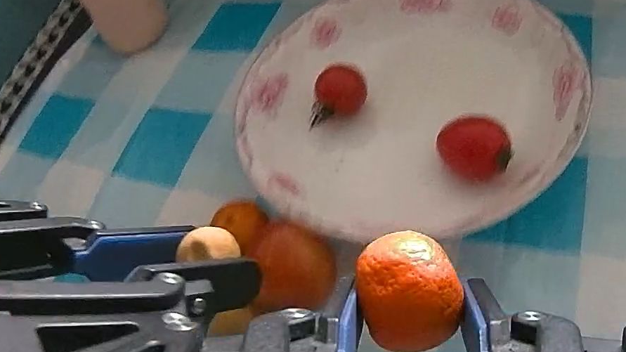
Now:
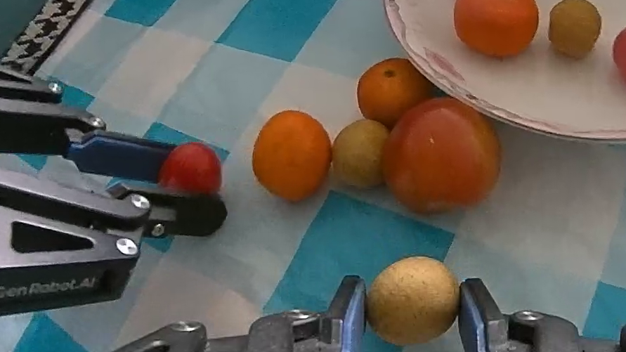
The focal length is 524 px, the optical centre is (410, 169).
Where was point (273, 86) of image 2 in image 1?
[161, 209]
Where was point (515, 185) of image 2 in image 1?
hidden
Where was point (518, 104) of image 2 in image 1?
[356, 209]
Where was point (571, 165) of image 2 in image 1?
hidden
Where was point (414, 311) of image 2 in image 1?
out of view
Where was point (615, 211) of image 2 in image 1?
hidden
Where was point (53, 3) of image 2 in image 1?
out of view
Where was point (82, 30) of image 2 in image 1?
out of view
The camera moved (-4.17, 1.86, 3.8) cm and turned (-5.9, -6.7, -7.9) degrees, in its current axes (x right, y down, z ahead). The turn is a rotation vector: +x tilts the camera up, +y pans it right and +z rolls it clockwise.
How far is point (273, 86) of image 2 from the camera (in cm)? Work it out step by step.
Same point in image 1: (161, 209)
Lens distortion: too large to triangulate
Estimated depth ≈ 25.0 cm
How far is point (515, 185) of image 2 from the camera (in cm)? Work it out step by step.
Same point in image 1: hidden, so can't triangulate
Estimated depth ≈ 20.3 cm
